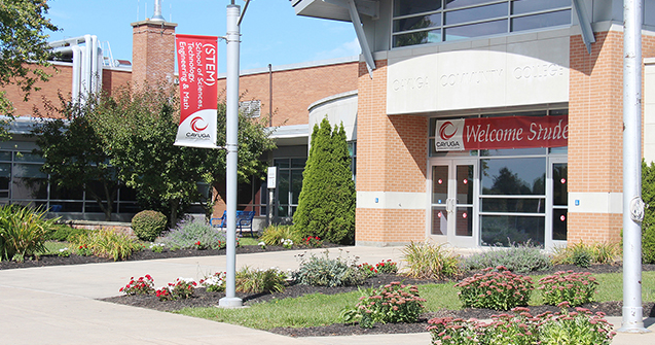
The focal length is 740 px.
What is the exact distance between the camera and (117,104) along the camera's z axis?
3099cm

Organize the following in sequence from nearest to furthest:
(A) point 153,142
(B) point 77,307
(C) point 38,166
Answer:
(B) point 77,307
(A) point 153,142
(C) point 38,166

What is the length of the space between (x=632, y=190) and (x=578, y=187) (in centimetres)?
915

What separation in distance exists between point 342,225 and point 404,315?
13.9 m

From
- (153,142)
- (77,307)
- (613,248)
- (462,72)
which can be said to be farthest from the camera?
(153,142)

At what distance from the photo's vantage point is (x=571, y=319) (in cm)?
742

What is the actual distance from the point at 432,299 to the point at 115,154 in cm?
1862

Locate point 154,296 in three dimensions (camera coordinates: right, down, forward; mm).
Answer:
(-2714, 1939, 11687)

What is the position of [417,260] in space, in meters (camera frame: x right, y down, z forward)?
(1.68, 1.62, 13.67)

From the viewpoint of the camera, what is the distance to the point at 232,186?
36.3ft

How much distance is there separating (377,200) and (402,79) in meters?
3.62

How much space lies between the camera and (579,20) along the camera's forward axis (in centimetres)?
1688

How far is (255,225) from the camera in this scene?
30.1m

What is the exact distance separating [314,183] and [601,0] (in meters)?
10.3

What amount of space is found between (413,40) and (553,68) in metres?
4.65

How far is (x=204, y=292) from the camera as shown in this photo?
39.4 feet

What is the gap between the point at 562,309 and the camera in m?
7.89

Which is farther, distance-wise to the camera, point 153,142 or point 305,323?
point 153,142

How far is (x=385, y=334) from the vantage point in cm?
862

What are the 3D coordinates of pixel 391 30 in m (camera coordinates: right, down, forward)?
(1.89, -4.22, 21.71)

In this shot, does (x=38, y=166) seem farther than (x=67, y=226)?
Yes

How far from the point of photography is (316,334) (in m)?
8.53

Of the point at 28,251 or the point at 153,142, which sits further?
the point at 153,142
